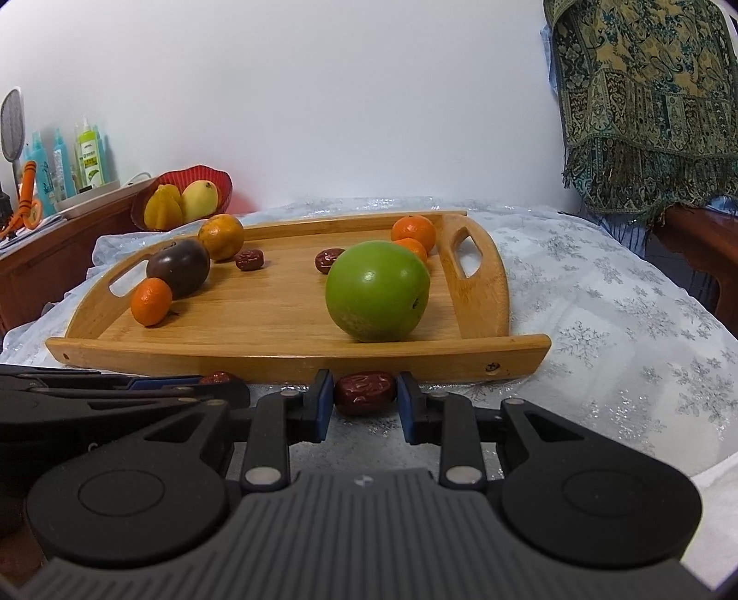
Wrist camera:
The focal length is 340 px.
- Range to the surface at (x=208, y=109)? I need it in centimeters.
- Roughly 66 cm from the viewpoint.
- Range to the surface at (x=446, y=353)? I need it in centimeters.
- Roughly 17 cm from the viewpoint.
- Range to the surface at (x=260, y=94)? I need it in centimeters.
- Roughly 64 cm from the viewpoint.
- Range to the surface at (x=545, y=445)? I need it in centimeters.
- Roughly 6 cm from the viewpoint.
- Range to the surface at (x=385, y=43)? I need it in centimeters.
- Roughly 57 cm from the viewpoint.
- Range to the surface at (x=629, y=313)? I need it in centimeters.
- Roughly 22 cm from the viewpoint.
